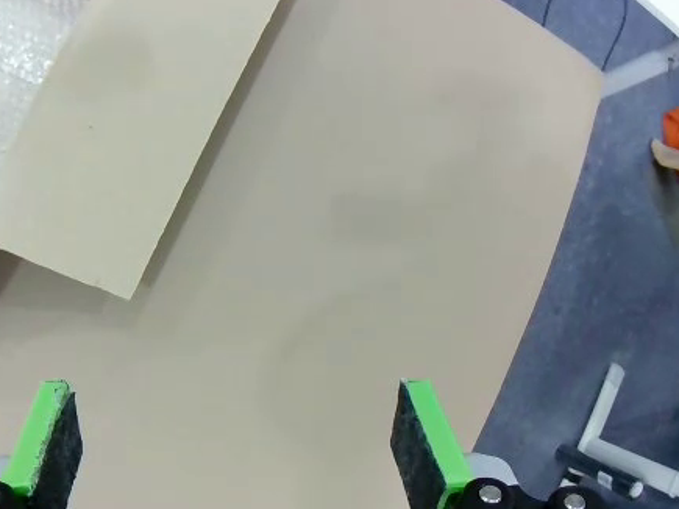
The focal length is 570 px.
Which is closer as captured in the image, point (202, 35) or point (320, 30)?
point (202, 35)

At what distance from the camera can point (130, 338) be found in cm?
42.7

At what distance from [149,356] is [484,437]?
49.97 inches

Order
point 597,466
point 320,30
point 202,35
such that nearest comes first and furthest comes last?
1. point 202,35
2. point 320,30
3. point 597,466

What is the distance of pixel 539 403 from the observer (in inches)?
60.08

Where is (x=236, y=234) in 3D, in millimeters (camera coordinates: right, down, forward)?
(-83, -16, 449)

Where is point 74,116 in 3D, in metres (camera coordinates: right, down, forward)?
(-0.176, -0.093, 0.341)

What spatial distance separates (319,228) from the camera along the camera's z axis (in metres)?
0.464

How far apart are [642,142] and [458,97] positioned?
1.464 metres

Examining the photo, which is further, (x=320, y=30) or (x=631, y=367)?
(x=631, y=367)

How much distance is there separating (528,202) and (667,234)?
1465 millimetres

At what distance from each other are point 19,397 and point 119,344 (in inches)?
3.97

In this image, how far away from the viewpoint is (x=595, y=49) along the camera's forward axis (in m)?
1.592

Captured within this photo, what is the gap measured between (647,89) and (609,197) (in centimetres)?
43.5

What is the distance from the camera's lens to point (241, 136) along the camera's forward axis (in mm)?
451

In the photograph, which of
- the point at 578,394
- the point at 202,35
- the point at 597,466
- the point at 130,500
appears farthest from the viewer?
the point at 578,394

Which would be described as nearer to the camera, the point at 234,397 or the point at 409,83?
the point at 234,397

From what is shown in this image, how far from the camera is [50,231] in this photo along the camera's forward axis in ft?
1.141

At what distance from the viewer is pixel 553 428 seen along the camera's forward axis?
153.6 cm

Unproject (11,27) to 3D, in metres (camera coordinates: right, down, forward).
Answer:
(-0.276, -0.197, 0.398)

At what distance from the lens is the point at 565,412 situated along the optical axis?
154.8cm

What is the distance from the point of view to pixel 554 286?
5.073ft

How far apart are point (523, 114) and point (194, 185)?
0.313 metres
